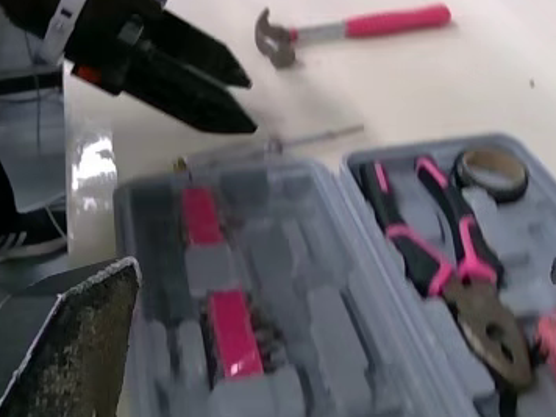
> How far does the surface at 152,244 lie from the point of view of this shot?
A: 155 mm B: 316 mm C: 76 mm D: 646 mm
B
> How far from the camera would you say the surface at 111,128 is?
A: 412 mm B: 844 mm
A
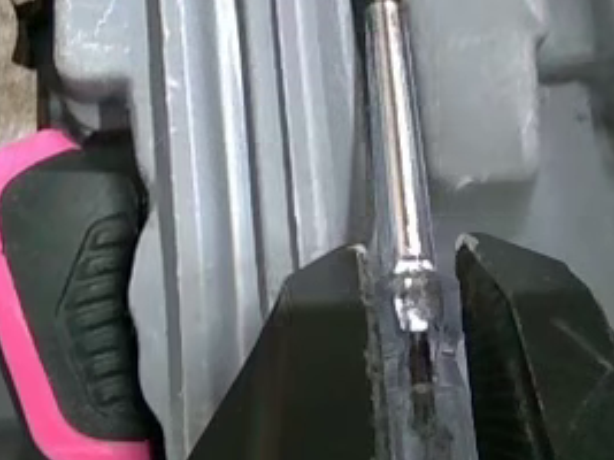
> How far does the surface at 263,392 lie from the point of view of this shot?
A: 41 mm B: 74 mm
B
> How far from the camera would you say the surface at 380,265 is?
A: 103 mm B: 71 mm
A
